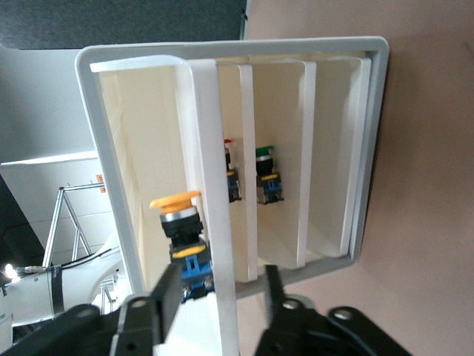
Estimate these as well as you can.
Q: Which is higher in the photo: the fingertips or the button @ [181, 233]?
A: the button @ [181, 233]
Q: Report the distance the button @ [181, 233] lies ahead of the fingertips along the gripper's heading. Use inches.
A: 2.4
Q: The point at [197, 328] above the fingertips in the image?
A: no
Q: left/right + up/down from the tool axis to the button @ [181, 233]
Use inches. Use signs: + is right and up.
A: [-1.4, 0.6]
